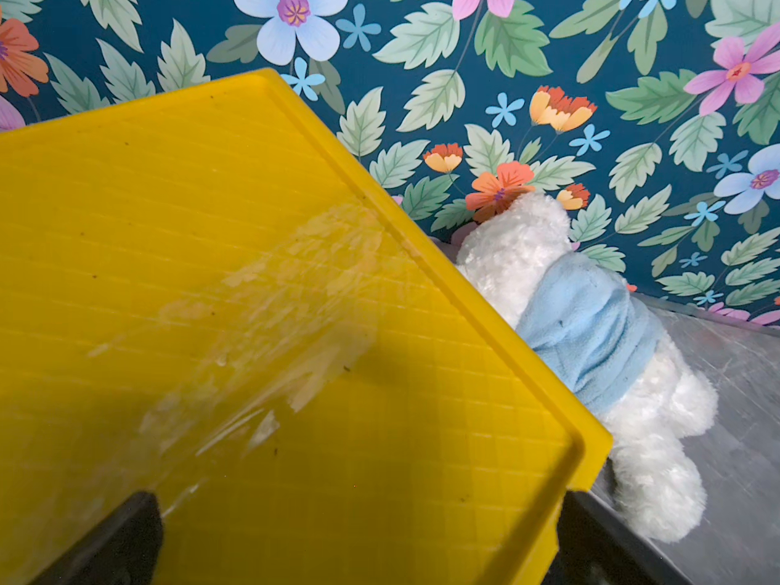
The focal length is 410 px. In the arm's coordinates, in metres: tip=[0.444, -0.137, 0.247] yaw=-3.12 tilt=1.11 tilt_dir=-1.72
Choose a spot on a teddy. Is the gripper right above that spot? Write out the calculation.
Teddy: at (566, 302)
Spot straight below the gripper: (354, 518)
Error right in the image: about 0.231 m
Error up in the image: about 0.178 m
Image right, in the arm's axes = (cos(yaw), sin(yaw)) = (cos(-3.12), sin(-3.12)) = (-1.000, -0.022)
Image up, in the arm's axes = (-sin(yaw), cos(yaw)) = (0.022, -1.000)
Move = error right * image right + error up * image up = 0.231 * (-1.000, -0.022) + 0.178 * (0.022, -1.000) = (-0.227, -0.183) m
Target = tip + move = (0.444, -0.137) + (-0.227, -0.183) = (0.217, -0.320) m
Distance to move = sqrt((-0.227)^2 + (-0.183)^2) = 0.292 m
Lined up (within 0.02 m)? 0.292 >= 0.02, so no
